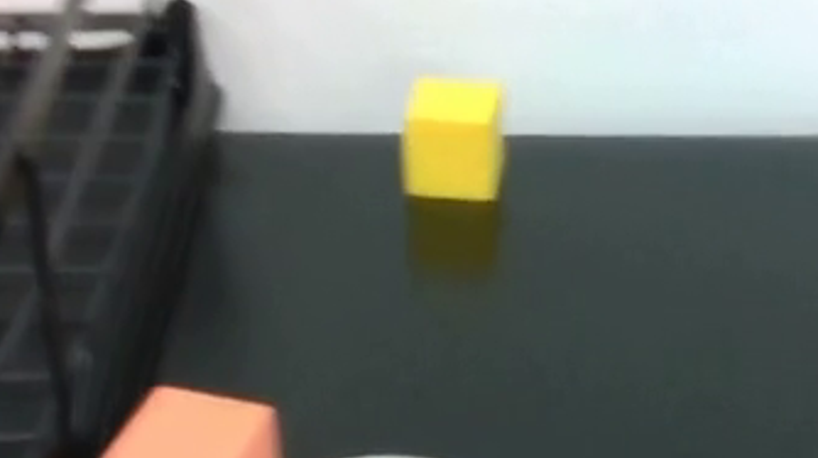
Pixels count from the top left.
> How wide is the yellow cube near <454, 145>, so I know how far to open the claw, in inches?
~1.5 inches
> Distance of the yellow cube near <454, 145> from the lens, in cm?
~59.9 centimeters
